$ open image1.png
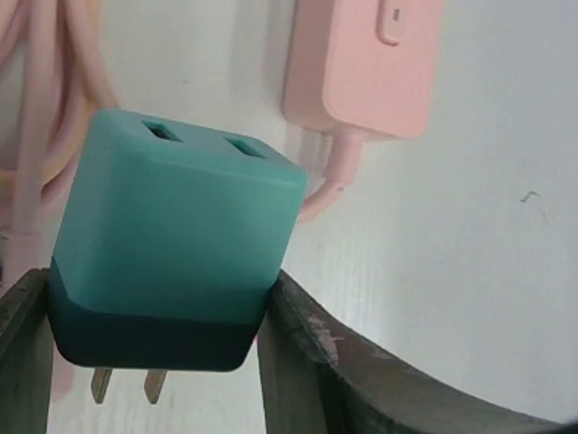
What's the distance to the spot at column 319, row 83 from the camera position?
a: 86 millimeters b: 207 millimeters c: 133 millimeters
b
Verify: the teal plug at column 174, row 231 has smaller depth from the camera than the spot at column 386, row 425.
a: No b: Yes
a
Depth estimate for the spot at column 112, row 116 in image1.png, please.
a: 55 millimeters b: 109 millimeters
b
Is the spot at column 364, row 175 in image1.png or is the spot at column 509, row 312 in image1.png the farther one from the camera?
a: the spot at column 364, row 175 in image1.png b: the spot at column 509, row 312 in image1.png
b
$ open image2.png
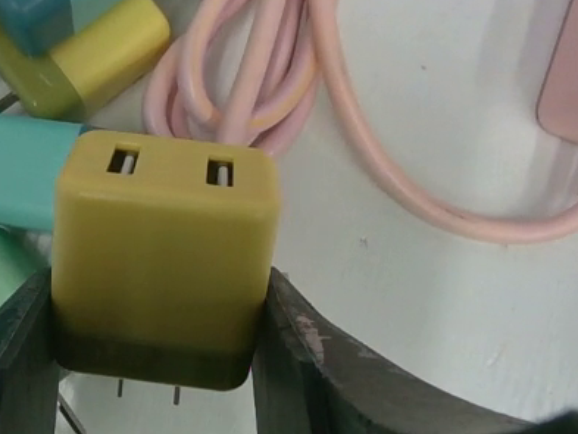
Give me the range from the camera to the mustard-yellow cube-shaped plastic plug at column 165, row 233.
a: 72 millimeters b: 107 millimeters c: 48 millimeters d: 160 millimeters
b
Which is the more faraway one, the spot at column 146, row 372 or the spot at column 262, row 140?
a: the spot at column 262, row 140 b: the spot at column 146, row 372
a
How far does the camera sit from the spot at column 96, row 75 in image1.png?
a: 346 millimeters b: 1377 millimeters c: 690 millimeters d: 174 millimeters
d
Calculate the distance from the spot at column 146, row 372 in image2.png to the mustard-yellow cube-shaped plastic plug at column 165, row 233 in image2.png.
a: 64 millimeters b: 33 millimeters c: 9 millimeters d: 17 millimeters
b
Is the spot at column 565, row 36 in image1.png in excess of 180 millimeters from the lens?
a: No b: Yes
b
